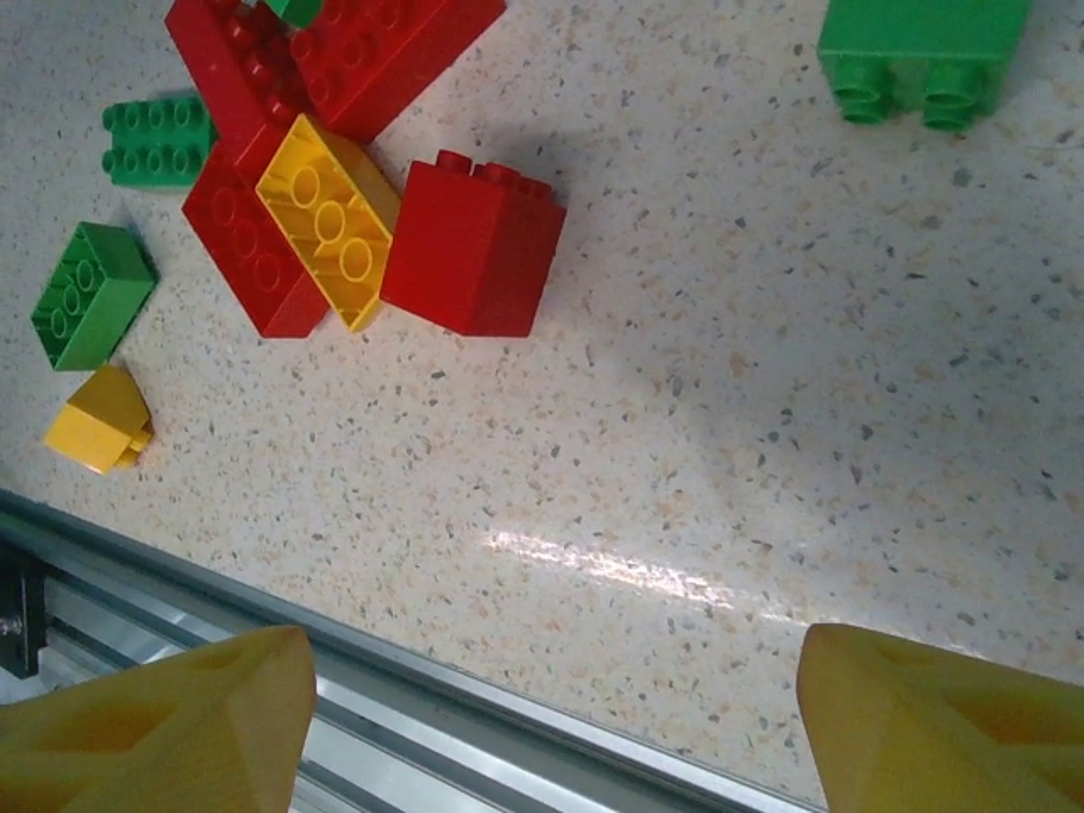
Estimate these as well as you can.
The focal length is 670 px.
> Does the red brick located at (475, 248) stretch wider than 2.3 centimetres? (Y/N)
Y
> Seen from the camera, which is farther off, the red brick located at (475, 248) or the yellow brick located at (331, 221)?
yellow brick
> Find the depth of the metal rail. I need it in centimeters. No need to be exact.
25
